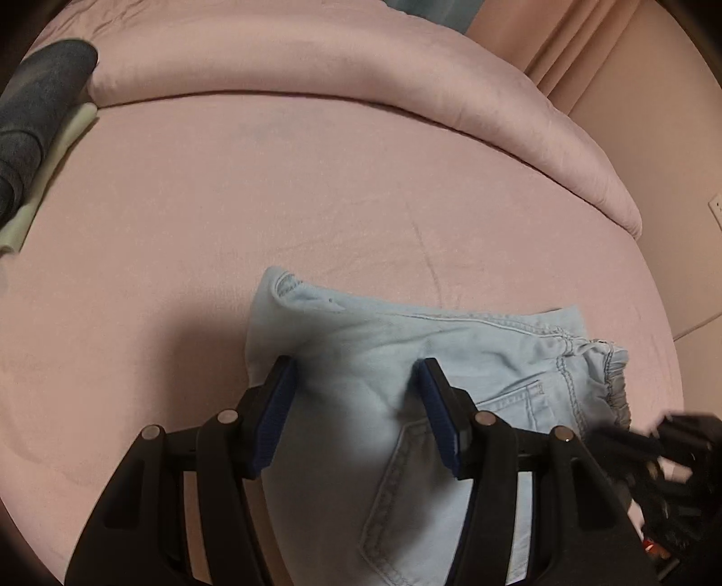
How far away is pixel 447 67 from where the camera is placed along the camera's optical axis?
0.192 metres

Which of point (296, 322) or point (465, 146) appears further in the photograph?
point (465, 146)

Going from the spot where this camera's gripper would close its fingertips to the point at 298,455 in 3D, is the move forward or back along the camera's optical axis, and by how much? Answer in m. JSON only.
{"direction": "back", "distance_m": 0.035}

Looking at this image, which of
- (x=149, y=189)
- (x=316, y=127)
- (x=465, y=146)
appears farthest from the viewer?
(x=465, y=146)

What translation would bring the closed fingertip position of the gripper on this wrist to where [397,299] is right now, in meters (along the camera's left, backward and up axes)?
(-0.019, -0.001, 0.034)

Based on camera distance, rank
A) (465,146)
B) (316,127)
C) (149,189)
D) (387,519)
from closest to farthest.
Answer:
(387,519), (149,189), (316,127), (465,146)

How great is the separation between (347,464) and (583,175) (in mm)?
461

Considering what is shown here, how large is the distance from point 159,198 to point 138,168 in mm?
37

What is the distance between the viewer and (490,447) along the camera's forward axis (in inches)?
2.40

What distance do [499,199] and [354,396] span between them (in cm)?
20.0

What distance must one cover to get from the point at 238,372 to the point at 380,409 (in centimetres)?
5.9

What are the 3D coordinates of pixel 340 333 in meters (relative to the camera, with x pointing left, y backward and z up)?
(0.007, -0.113, -0.014)

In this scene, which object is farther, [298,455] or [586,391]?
[586,391]

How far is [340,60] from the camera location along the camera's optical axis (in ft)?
0.546

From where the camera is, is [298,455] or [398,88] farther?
[398,88]

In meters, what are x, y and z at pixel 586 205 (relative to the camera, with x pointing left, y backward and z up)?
(-0.360, -0.314, 0.146)

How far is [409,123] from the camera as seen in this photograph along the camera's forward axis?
212 mm

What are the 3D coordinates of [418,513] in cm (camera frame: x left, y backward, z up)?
(-2.4, -8.7, -8.8)

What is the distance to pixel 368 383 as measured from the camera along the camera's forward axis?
0.108 metres

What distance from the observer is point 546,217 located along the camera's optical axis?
22.8 cm

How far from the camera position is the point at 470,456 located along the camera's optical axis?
0.065m

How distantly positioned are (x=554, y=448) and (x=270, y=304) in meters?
0.114

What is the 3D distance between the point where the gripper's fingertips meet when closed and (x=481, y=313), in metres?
0.073

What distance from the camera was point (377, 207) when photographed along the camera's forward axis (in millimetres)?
153

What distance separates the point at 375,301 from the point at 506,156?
0.262m

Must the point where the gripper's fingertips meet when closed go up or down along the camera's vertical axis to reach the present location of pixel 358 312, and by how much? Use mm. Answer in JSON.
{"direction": "up", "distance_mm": 29}

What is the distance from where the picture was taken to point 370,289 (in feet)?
0.430
